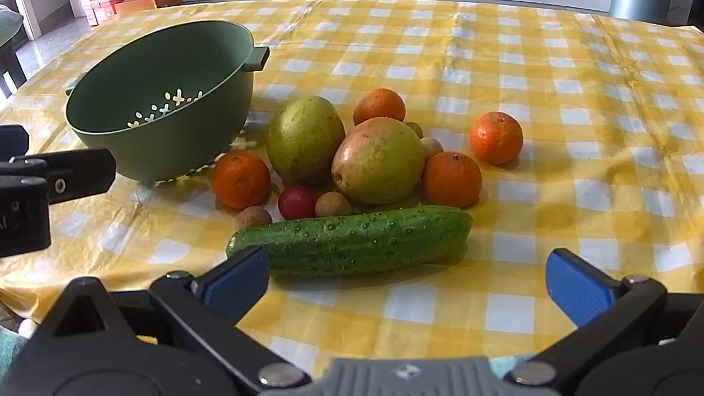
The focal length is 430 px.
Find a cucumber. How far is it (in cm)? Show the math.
Location: (387, 239)
Opposite edges: (347, 216), (353, 274)
Span in the image = sqrt((353 - 347)^2 + (274 - 216)^2) = 58 px
Actual span ≈ 3.7 cm
Distance = focal length * actual span / span in the image = 430 * 3.7 / 58 = 27.4 cm
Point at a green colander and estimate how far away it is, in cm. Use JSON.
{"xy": [129, 102], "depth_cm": 40.3}
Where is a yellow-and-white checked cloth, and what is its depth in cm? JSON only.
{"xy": [655, 164], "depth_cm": 35.1}
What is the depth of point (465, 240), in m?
0.30
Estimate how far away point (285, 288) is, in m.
0.27
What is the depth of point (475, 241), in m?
0.30
